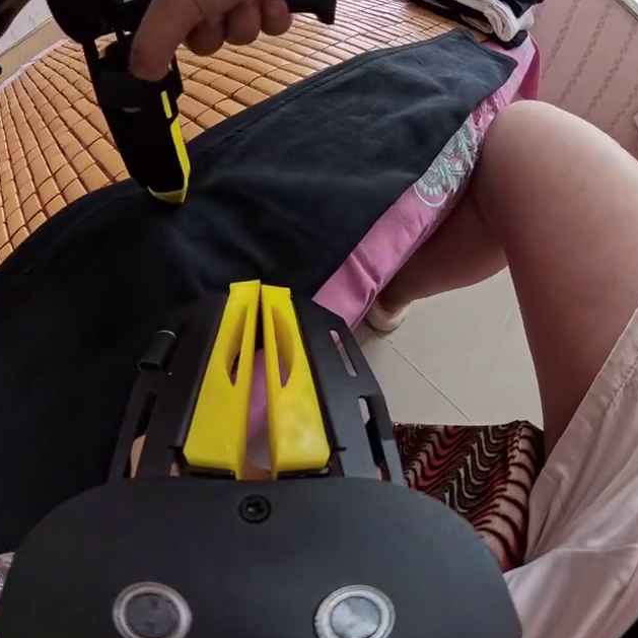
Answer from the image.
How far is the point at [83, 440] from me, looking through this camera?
about 13.3 cm
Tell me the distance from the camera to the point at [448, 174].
about 26.3 cm
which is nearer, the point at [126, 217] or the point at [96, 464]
the point at [96, 464]
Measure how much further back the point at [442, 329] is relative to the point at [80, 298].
about 63.1 cm
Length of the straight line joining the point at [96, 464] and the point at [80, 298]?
about 11.4 cm
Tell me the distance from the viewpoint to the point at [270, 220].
about 18.5 cm
